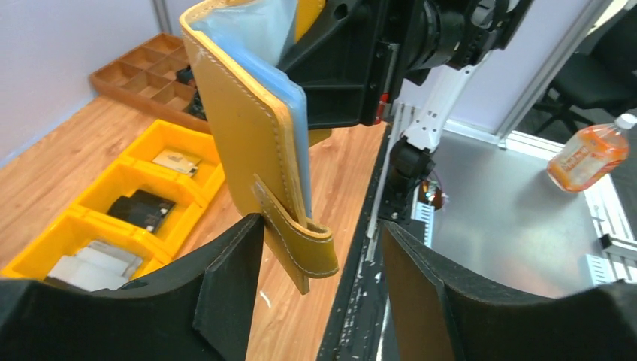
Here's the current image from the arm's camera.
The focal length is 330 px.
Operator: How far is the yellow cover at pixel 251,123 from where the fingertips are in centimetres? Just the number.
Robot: 6.1
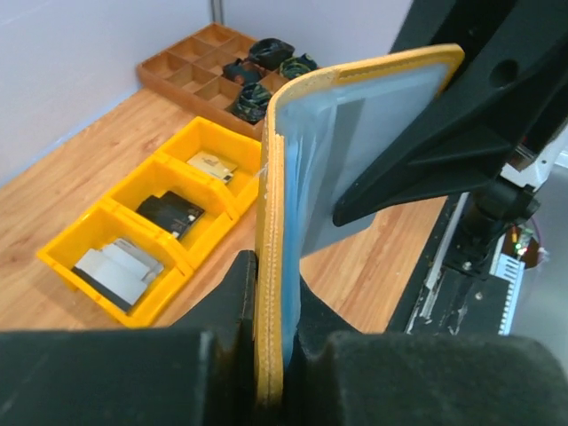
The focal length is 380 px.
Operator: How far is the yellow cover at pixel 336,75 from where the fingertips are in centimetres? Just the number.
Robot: 7.3
